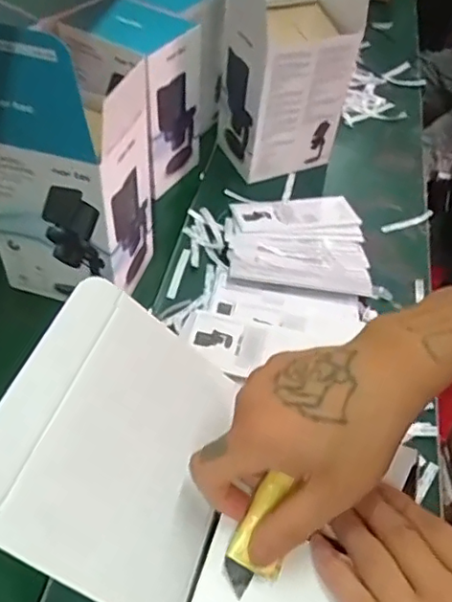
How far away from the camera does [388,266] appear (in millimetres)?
797

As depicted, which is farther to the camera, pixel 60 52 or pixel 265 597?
pixel 60 52

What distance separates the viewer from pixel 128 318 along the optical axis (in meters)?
0.340

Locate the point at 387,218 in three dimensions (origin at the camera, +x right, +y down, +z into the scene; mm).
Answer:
(245, -126, 866)

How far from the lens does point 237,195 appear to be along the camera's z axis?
2.847 feet

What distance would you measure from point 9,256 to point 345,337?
412 mm

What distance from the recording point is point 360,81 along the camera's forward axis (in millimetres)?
1107

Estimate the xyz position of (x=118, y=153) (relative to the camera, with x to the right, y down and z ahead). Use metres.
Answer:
(-0.111, -0.152, 0.586)

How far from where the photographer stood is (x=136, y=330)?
0.339m

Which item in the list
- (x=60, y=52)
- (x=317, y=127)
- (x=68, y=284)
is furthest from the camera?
(x=317, y=127)

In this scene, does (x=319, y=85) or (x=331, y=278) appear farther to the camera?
(x=319, y=85)

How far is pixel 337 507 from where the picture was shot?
11.81 inches

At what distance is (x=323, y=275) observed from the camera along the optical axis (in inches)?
29.02

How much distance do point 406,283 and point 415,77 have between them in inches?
23.45

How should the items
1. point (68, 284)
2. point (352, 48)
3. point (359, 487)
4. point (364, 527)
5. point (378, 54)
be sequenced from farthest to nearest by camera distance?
point (378, 54) > point (352, 48) > point (68, 284) > point (364, 527) > point (359, 487)

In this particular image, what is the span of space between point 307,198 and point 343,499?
2.118 ft

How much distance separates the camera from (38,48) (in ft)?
1.442

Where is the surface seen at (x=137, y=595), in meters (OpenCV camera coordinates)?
(-0.044, 0.145, 0.297)

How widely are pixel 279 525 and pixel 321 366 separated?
8.4cm

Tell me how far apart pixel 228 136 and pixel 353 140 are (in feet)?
0.756

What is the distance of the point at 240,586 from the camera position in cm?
31.6

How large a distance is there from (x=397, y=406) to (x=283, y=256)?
0.482 m

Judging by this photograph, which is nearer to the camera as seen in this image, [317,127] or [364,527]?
[364,527]
